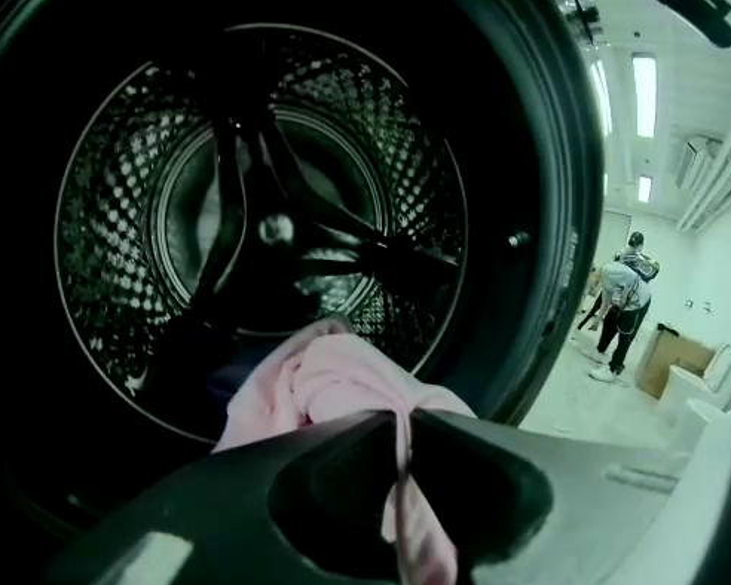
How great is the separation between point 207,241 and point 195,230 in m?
0.032

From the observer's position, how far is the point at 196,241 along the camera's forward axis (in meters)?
0.404

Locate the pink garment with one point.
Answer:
(332, 382)

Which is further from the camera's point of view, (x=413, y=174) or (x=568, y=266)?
(x=413, y=174)

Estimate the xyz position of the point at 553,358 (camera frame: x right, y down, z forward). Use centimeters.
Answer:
(19.1, 6.8, 17.7)

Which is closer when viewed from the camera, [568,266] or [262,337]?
[568,266]

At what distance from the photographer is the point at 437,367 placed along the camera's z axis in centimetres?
21.9

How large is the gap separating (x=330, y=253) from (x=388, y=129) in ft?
0.955

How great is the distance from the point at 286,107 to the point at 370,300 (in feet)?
1.577

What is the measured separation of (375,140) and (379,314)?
38.6 cm

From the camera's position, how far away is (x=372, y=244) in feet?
1.835

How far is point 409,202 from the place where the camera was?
448 millimetres

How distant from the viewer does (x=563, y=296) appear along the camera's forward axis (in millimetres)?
157

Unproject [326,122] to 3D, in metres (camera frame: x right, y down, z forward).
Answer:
(-0.093, -0.362, 0.419)

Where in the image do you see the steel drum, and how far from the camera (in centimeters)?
(263, 213), 44.9 centimeters

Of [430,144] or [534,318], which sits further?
[430,144]

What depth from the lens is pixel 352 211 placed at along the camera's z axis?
50.8 cm

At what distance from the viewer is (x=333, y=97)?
33.9cm

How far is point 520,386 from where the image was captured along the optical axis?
17.0cm
